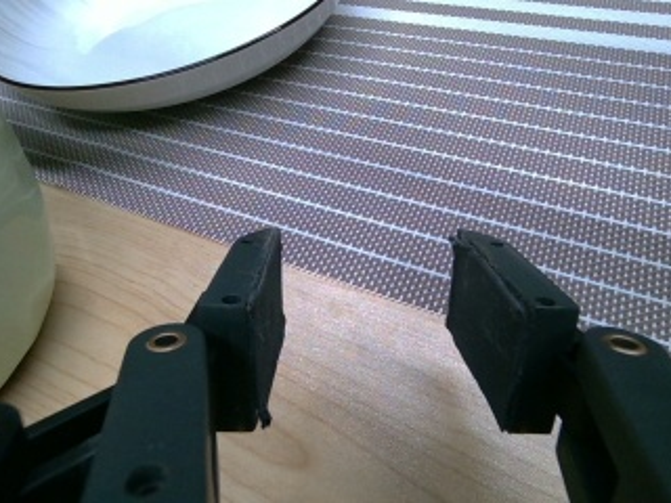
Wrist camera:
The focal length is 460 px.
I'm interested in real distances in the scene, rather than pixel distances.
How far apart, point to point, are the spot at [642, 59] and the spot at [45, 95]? 9.4 inches
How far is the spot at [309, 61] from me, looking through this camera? 8.5 inches
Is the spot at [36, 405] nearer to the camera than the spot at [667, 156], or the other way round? The spot at [36, 405]
